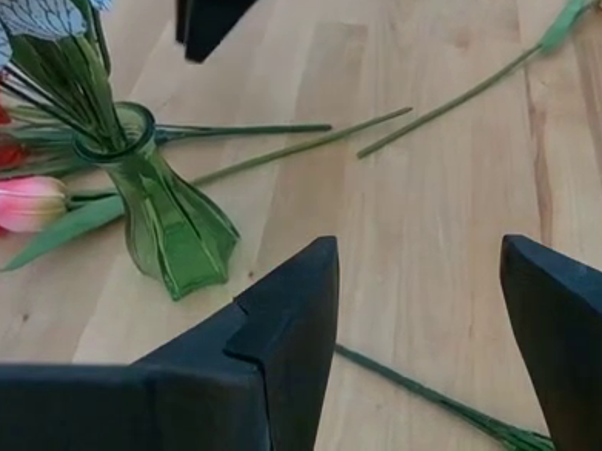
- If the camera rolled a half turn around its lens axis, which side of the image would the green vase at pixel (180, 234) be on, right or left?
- Right
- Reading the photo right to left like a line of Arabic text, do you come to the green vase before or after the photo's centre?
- After
